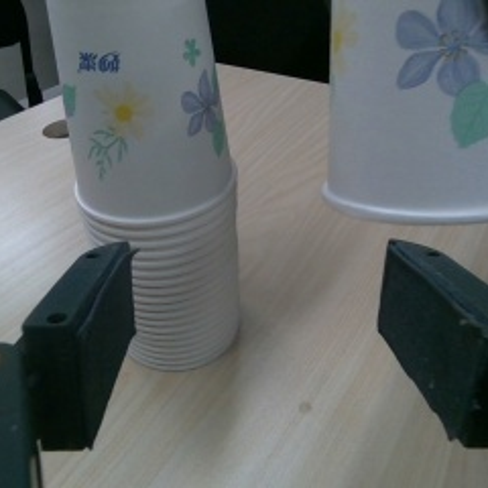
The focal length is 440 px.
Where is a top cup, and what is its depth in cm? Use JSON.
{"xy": [133, 45], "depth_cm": 14.0}
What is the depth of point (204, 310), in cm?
21.6
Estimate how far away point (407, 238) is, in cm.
31.4
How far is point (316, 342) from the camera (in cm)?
24.9
